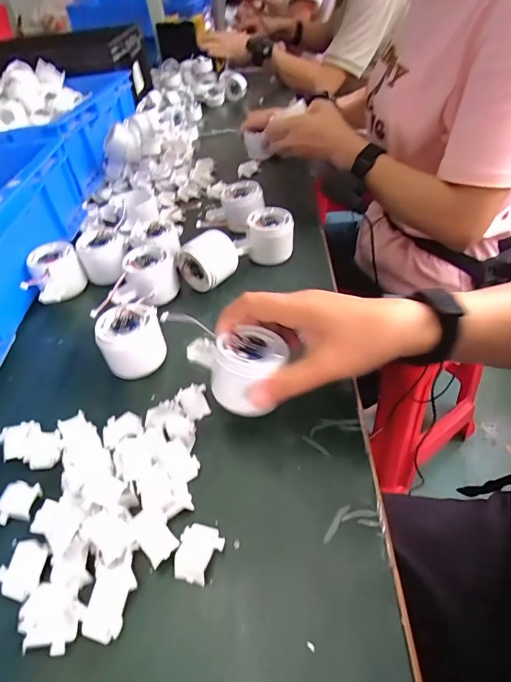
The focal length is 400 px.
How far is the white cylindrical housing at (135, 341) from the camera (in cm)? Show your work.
Opposite edges: (130, 304), (130, 380)
Actual size ≈ 7.5 cm
Apparent size = 380 - 304 = 76 px
Depth = focal length · actual size / apparent size = 400 · 7.5 / 76 = 39.5 cm
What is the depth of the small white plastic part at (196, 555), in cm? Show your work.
Opposite edges: (207, 525), (188, 583)
Actual size ≈ 4.1 cm
Apparent size = √((207 - 188)² + (583 - 525)²) = 61 px
Depth = focal length · actual size / apparent size = 400 · 4.1 / 61 = 26.9 cm
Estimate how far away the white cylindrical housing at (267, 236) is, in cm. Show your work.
Opposite edges: (270, 206), (270, 266)
Actual size ≈ 7.6 cm
Apparent size = 266 - 206 = 60 px
Depth = focal length · actual size / apparent size = 400 · 7.6 / 60 = 50.7 cm
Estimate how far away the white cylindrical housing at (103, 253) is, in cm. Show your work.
Opposite edges: (100, 227), (100, 286)
Actual size ≈ 7.6 cm
Apparent size = 286 - 227 = 59 px
Depth = focal length · actual size / apparent size = 400 · 7.6 / 59 = 51.5 cm
